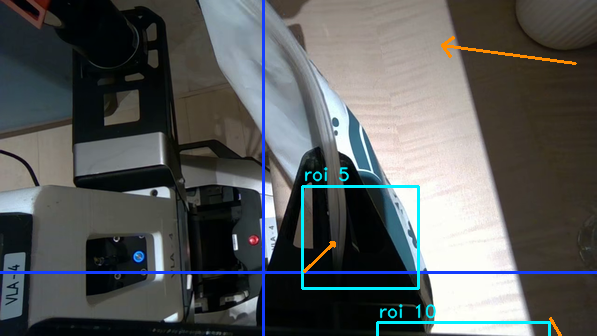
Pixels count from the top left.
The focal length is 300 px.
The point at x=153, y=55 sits 50.9 cm from the camera.
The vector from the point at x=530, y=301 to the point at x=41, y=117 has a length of 147.6 cm.
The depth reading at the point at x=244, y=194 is 82.7 cm.
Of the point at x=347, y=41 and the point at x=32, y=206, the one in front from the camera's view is the point at x=32, y=206.
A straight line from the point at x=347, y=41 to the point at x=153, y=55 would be 36.0 cm long.
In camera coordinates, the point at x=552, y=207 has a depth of 27.1 cm.
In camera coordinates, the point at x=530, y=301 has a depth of 25.8 cm.
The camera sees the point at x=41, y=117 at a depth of 111.6 cm.
